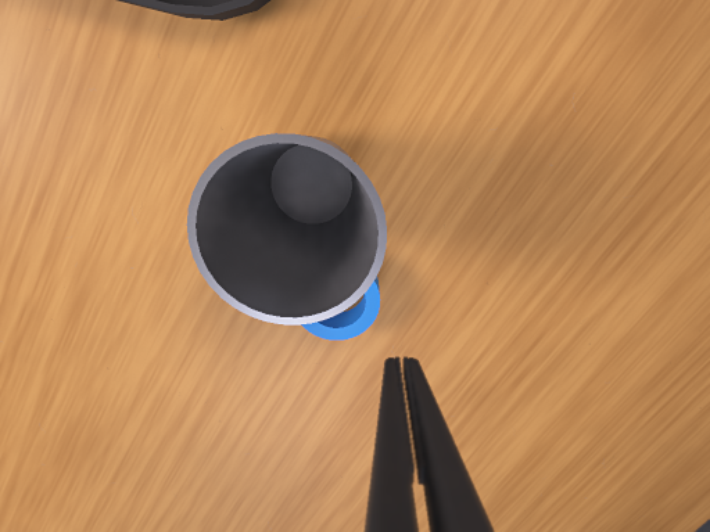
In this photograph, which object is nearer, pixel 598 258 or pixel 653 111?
pixel 653 111

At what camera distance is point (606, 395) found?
294 mm

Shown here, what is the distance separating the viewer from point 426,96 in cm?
23.2

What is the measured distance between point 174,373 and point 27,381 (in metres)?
0.093

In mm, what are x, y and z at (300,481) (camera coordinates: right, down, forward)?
(-37, 147, 322)

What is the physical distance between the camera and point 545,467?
316 millimetres

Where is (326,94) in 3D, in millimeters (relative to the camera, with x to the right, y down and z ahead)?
(-14, -84, 232)

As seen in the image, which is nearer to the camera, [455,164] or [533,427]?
[455,164]

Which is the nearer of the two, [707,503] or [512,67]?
[512,67]

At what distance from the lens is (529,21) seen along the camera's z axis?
0.722 feet

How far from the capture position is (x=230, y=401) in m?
0.298

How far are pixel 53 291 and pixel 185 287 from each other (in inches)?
3.01

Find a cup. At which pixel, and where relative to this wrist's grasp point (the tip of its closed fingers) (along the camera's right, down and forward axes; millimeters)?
(287, 229), offset (-44, -41, 131)

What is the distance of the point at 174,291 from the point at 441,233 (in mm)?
155

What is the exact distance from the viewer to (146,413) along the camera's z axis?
30.3 cm

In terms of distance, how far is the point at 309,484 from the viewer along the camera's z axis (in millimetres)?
323

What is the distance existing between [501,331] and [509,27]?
16.2cm

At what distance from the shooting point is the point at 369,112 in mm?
235
